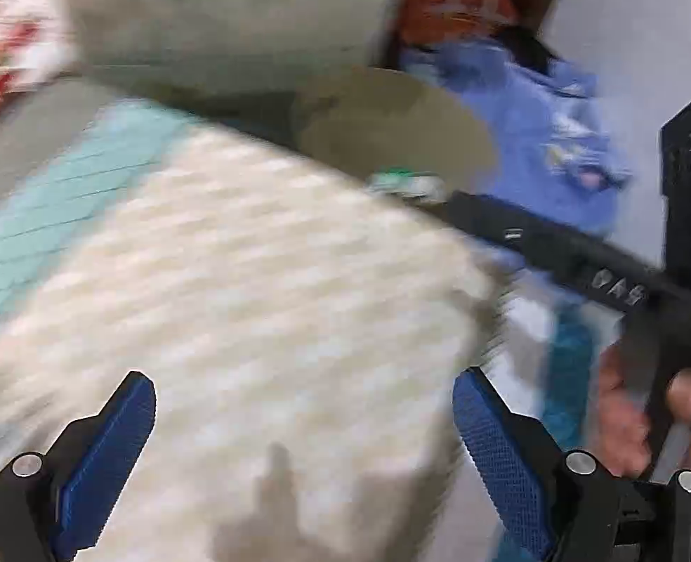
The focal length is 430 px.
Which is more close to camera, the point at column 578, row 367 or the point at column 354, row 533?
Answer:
the point at column 354, row 533
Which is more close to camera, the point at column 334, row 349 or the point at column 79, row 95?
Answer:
the point at column 334, row 349
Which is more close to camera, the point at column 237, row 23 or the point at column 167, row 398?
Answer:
the point at column 167, row 398
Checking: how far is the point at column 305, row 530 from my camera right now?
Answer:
19.2 cm
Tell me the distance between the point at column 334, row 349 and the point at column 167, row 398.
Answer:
10.2 cm
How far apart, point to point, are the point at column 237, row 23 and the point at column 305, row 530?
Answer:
45.7 cm
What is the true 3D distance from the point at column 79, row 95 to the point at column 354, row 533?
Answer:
46.7 cm
